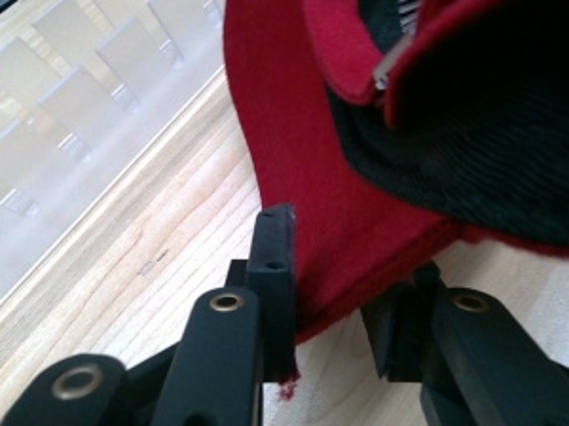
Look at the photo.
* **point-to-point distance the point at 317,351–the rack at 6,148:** 16.7 centimeters
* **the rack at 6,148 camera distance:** 18.8 centimeters
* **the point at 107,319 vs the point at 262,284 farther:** the point at 107,319
